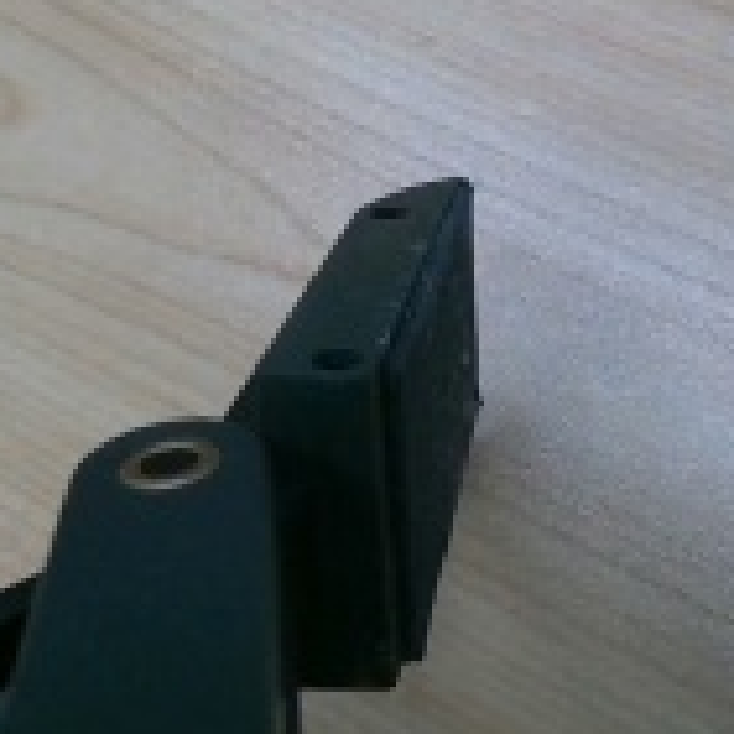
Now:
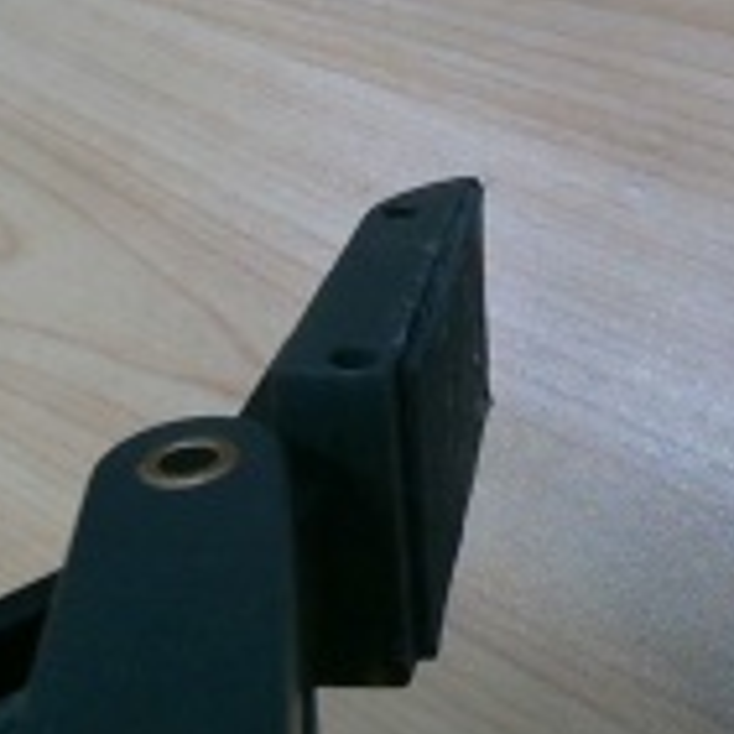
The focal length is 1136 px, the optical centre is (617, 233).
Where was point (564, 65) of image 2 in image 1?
out of view
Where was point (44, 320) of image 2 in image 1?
[58, 192]
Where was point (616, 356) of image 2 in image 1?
out of view
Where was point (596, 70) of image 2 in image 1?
out of view
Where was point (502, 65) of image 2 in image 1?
out of view
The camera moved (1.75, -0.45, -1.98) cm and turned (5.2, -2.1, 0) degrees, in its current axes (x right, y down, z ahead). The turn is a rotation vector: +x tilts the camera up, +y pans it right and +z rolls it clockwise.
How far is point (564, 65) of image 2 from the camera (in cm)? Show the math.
In image 1: out of view, so can't triangulate
Depth ≈ 17.1 cm
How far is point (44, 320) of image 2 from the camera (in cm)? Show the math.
In image 1: (58, 192)
Lens distortion: small
With the camera's turn undone = (58, 192) rotated by (-5.2, 2.1, 0) degrees = (108, 295)
Shift in x = 108 - 44 = 64 px
Pixels from centre = 108 - 617 = -509 px
Depth = (focal length * move right - pixels from centre * move ahead) / shift = (1136 * 1.75 - (-509) * (-1.98)) / 64 = (1988 - 1007.82) / 64 = 980.18 / 64 = 15.3 cm
